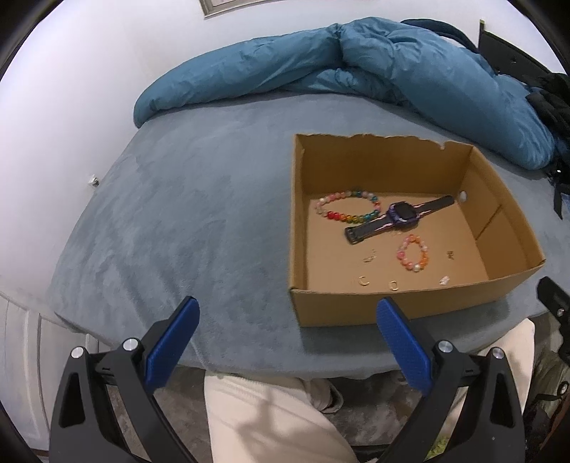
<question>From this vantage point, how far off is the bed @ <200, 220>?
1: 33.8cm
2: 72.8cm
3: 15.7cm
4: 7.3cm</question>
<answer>1: 33.8cm</answer>
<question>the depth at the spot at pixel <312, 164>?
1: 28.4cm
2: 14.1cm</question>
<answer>1: 28.4cm</answer>
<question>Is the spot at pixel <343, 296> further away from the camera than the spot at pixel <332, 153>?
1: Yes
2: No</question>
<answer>2: No</answer>
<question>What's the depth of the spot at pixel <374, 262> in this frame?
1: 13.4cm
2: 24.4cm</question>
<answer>2: 24.4cm</answer>
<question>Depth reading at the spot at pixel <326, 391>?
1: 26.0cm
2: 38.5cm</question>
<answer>2: 38.5cm</answer>
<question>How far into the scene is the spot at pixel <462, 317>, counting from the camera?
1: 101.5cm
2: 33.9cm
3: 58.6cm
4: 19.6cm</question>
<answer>4: 19.6cm</answer>
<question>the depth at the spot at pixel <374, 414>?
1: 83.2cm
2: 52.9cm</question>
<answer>2: 52.9cm</answer>
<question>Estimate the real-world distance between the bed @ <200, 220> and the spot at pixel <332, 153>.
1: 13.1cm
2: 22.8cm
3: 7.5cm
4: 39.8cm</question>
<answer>2: 22.8cm</answer>
